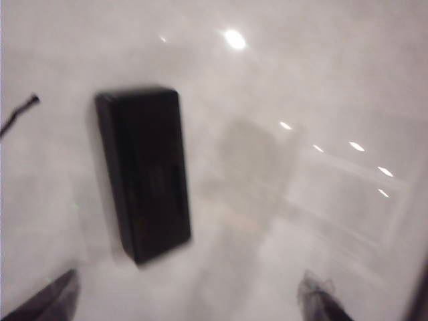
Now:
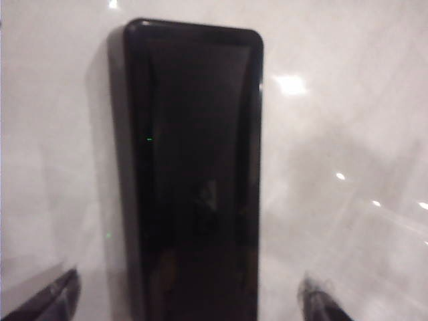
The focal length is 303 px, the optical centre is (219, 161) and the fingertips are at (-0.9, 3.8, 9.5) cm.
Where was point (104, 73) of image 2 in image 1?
[95, 120]
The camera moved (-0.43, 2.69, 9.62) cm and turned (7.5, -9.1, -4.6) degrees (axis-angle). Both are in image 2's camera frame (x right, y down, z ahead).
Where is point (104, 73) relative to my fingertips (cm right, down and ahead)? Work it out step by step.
Match in image 1: (95, 120)
Lens distortion: small
Corrected for the turn = (95, 120) rotated by (-7.5, 9.1, 4.6) degrees = (151, 154)
Shift in y = 154 - 73 = 81 px
Pixels from centre = 154 - 161 = -7 px
Depth = (focal length * move down - pixels from centre * move ahead) / shift = (303 * 2.69 - (-7) * 9.62) / 81 = (815.07 - (-67.34)) / 81 = 882.41 / 81 = 10.9 cm
Right of the camera = (x - centre x) * depth / focal length = (104 - 219) * 10.9 / 303 = -4.1 cm
Down from the camera = (y - centre y) * depth / focal length = (73 - 161) * 10.9 / 303 = -3.2 cm
Offset = (right, down, depth) - fingertips = (-4.1, -3.2, 10.9) - (-0.9, 3.8, 9.5) = (-3.2, -7.0, 1.4) cm
Between the fingers? no
